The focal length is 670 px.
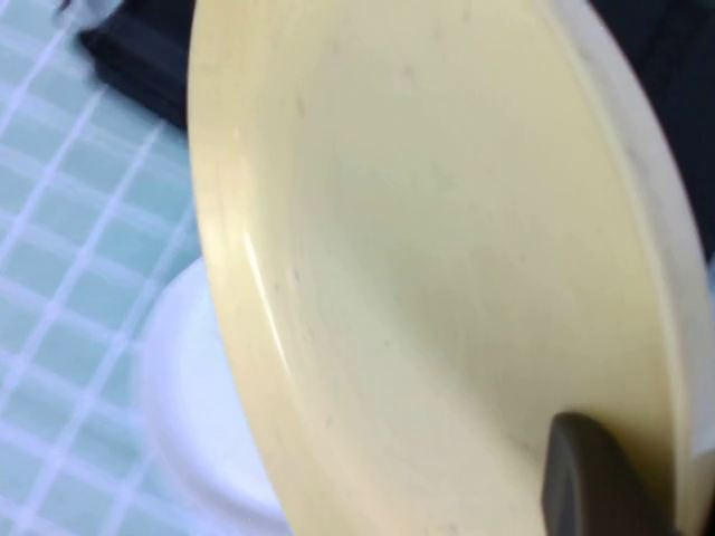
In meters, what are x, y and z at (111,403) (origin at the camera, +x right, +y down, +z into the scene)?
(-0.142, 0.077, 0.407)

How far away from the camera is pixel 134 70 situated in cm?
45.3

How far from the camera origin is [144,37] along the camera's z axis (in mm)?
455

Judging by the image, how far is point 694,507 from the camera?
0.319 ft

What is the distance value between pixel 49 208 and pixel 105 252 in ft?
0.161

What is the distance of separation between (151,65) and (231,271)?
0.906 ft

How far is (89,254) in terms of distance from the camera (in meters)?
0.426

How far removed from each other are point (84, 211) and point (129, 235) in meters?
0.033

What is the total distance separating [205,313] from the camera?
42.2cm

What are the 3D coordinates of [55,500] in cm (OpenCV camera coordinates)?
(-17.2, 13.2, 39.9)

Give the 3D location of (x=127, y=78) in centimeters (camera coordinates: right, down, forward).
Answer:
(-14.7, -13.2, 45.4)

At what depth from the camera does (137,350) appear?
0.414 m

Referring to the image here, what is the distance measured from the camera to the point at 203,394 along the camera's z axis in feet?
1.353

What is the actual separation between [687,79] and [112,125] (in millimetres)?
375

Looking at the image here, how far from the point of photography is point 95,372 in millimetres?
411

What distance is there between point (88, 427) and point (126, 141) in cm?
18.3

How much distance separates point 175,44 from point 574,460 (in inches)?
16.80

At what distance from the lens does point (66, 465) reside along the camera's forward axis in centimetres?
40.0
